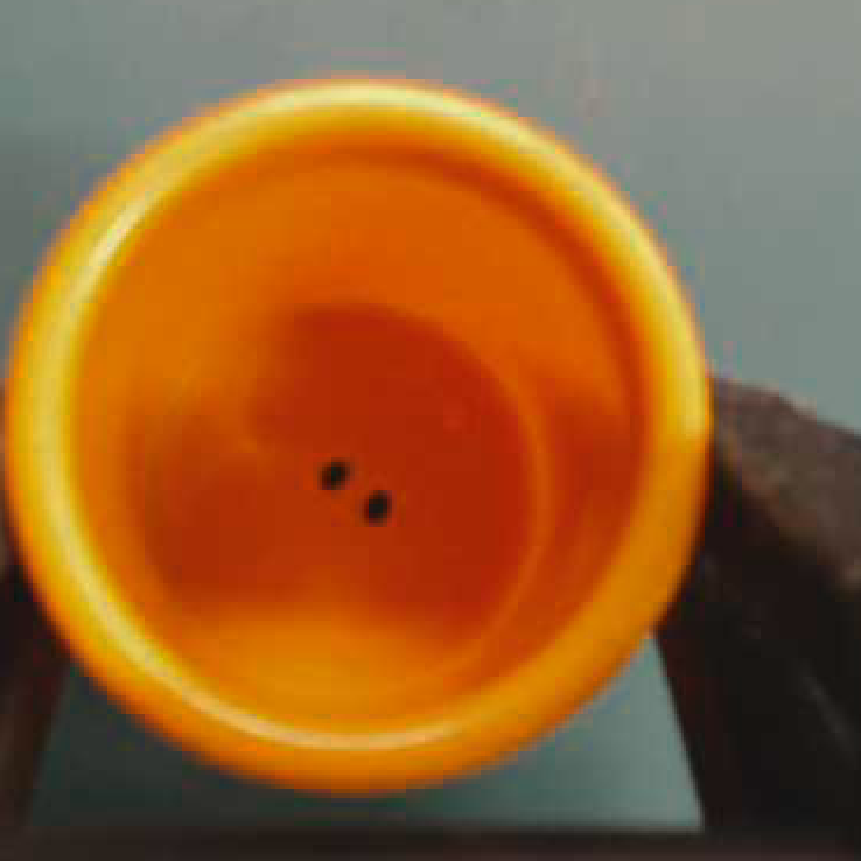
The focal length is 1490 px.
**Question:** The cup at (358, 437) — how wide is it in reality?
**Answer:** about 5.7 cm

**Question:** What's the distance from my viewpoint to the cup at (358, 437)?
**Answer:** about 16.2 cm

